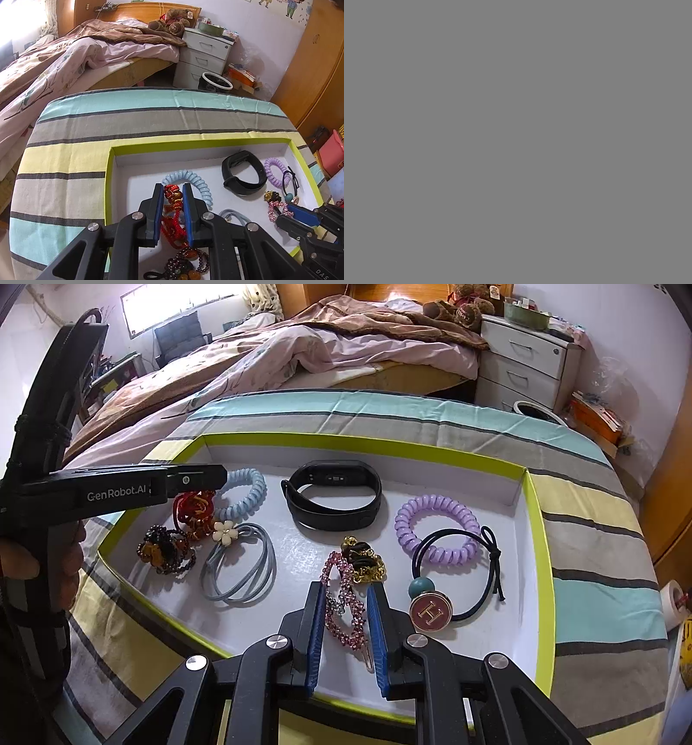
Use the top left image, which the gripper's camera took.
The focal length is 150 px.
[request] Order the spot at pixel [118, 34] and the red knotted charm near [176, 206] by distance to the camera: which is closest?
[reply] The nearer one is the red knotted charm near [176, 206].
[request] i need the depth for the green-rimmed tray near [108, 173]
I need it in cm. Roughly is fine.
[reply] The green-rimmed tray near [108, 173] sits about 11 cm away.
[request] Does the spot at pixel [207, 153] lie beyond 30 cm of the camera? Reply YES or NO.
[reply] NO
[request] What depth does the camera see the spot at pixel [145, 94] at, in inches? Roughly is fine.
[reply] 9 in or so.
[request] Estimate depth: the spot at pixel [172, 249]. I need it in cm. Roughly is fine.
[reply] Depth: 10 cm.
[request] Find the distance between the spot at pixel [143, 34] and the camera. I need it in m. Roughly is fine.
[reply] Roughly 0.85 m from the viewpoint.
